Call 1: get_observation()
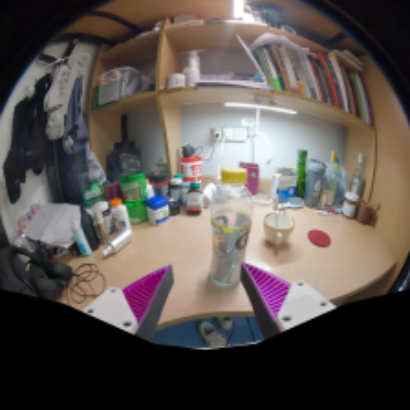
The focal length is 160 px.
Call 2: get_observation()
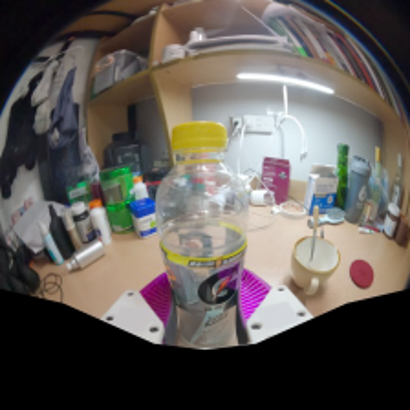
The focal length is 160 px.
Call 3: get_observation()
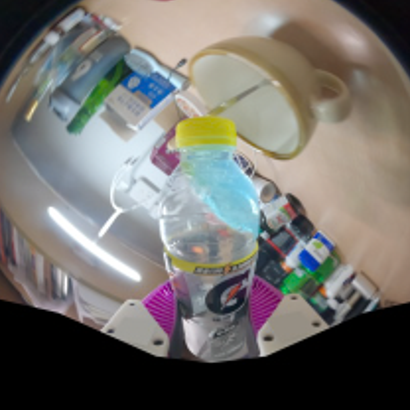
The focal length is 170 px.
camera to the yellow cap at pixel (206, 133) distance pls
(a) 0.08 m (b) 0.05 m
a
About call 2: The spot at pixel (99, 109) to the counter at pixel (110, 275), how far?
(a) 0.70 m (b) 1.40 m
a
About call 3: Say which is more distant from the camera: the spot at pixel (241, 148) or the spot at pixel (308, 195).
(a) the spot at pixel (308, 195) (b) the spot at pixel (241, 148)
b
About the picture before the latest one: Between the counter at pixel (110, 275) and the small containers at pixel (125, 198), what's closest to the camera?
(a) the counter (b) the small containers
a
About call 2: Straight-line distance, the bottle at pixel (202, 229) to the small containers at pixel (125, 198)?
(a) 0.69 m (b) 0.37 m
b
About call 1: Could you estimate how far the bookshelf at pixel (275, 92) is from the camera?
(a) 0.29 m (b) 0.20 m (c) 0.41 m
c
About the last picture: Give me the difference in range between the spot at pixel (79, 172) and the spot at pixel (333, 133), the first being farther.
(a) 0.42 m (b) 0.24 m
a
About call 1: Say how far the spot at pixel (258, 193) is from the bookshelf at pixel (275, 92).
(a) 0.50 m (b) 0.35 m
a
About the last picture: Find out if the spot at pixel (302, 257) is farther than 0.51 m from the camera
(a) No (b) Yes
a
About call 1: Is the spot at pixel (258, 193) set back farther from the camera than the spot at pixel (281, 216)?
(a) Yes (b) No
a
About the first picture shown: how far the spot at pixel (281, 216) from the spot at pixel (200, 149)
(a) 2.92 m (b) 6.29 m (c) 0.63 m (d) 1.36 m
c
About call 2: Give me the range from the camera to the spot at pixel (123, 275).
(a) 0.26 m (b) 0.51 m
a
